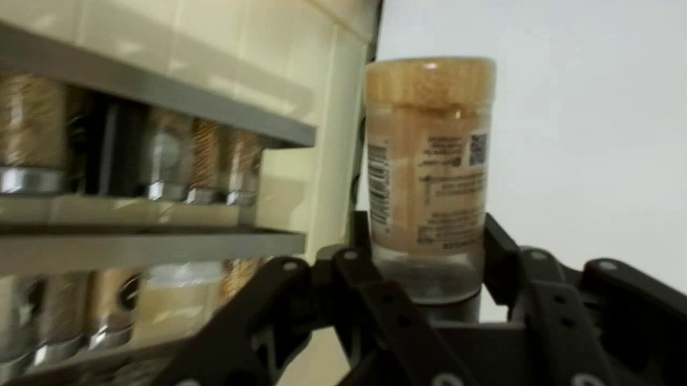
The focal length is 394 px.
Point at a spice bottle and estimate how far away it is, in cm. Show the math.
Position in the image: (432, 171)
Opposite edges: (424, 305), (431, 57)
Size in the image = sqrt((431 - 424)**2 + (305 - 57)**2) = 248 px
Actual size ~ 8.1 cm
Distance from the camera = focal length * actual size / size in the image = 394 * 8.1 / 248 = 12.9 cm
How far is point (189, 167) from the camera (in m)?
0.378
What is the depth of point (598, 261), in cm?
12.0
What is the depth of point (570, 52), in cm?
46.5
